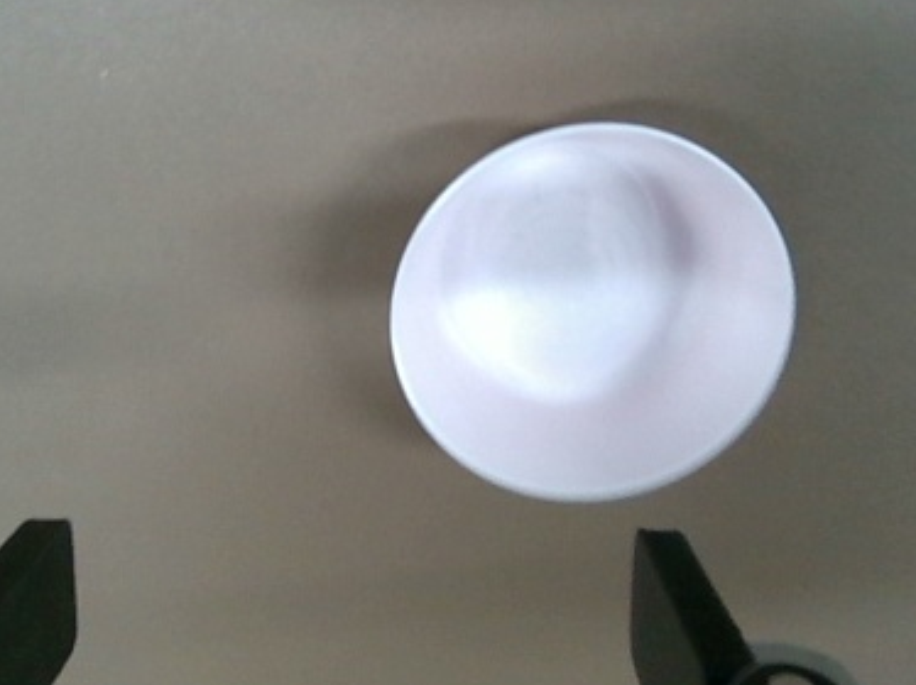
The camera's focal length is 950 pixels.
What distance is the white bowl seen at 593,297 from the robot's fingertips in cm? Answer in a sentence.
The straight-line distance between the gripper tips and the white bowl seen at 593,297 is 17.1 cm.
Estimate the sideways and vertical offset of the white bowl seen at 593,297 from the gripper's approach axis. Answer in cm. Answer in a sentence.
To center the white bowl seen at 593,297 on the tool axis, the gripper moves 7.0 cm right and 2.4 cm up.
